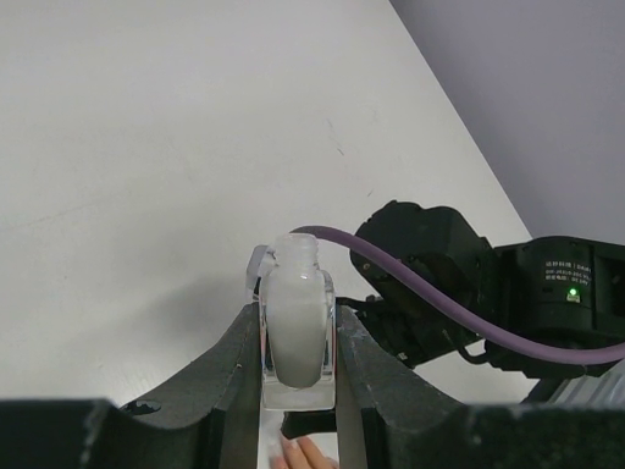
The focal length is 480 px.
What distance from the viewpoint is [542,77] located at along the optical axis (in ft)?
2.48

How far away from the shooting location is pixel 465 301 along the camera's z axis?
0.29 meters

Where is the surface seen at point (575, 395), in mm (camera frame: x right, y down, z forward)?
(393, 239, 703)

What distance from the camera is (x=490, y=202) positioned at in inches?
30.32

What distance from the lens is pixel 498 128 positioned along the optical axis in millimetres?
829

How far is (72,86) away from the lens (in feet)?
1.57

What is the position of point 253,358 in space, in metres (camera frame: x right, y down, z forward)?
(-0.013, 0.028, 0.107)

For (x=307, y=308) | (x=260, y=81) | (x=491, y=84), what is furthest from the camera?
(x=491, y=84)

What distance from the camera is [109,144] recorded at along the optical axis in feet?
1.56

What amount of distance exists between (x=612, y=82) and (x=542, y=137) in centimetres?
12.1

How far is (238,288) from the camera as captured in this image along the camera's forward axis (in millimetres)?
490

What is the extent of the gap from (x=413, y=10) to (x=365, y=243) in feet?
2.36

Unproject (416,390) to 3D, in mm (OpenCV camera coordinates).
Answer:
(18, 27, 83)

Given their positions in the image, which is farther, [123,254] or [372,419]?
[123,254]

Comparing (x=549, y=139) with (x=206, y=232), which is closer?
(x=206, y=232)

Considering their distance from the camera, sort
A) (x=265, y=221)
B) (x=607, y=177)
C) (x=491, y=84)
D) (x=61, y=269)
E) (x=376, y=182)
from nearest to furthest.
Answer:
(x=61, y=269) < (x=265, y=221) < (x=376, y=182) < (x=607, y=177) < (x=491, y=84)

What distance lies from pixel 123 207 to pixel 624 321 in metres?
0.41

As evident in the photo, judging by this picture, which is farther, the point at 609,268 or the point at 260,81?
the point at 260,81

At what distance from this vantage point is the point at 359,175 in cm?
64.1

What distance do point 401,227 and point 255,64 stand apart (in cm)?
40.9

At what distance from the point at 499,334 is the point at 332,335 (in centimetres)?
17.3

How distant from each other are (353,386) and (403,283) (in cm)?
20.4

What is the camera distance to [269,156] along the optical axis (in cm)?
57.4
